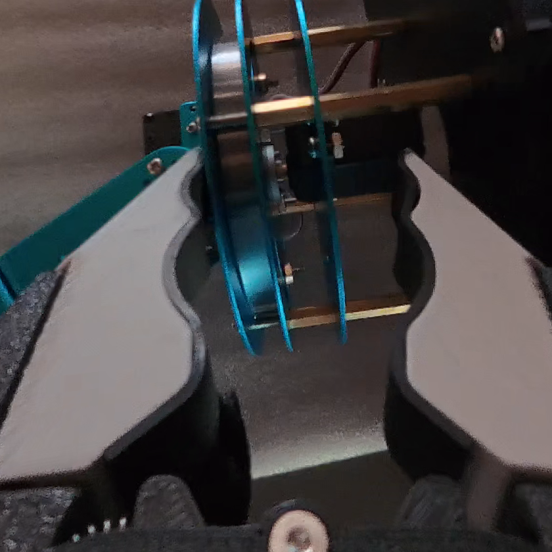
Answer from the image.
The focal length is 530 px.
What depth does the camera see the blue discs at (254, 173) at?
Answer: around 129 millimetres
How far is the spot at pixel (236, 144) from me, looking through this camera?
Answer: around 130 millimetres
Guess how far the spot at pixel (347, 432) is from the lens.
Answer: around 245 millimetres
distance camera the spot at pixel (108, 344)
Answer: around 81 millimetres
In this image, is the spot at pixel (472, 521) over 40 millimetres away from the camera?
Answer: yes
